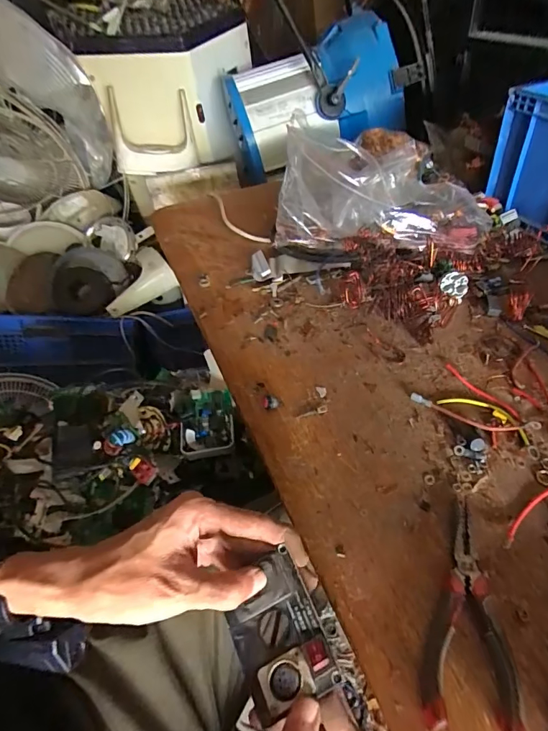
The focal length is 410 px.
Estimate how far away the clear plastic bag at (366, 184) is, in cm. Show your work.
Opposite edges: (279, 195), (491, 220)
Physical span ≈ 29.4 cm
Apparent span = √((491 − 279)² + (220 − 195)²) = 213 px
Depth = focal length × physical span ÷ apparent span = 410 × 29.4 ÷ 213 = 56.6 cm
